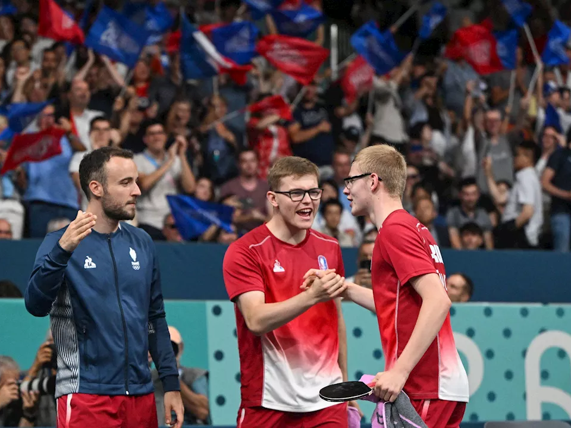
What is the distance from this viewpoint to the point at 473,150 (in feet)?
43.0

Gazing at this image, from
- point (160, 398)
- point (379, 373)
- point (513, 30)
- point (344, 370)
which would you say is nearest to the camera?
point (379, 373)

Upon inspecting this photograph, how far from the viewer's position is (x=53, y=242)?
5005 mm

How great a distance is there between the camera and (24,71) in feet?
36.3

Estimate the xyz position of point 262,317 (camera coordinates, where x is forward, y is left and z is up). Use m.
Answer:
(5.08, 0.13, -0.57)

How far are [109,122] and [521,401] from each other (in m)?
5.34

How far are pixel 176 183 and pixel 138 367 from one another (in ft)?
19.7

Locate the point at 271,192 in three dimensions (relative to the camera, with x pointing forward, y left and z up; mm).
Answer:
(5447, 83, 125)

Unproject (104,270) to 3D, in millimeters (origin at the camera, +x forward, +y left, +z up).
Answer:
(5103, 1001, -314)

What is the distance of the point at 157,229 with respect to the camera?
34.7 feet

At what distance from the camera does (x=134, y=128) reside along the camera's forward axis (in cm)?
1116

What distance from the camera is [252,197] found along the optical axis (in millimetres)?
11195

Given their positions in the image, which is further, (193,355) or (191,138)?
(191,138)

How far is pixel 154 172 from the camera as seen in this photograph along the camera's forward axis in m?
10.6

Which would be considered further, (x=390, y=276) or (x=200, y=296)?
(x=200, y=296)

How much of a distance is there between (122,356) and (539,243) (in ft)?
29.6

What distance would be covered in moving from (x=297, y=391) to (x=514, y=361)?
424cm

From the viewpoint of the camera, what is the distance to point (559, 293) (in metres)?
11.7

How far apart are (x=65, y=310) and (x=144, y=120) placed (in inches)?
253

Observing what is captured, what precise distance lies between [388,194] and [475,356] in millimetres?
4417

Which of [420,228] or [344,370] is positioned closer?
[420,228]

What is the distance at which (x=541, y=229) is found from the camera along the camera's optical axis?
12.9 metres

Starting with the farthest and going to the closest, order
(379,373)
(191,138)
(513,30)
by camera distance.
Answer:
1. (513,30)
2. (191,138)
3. (379,373)
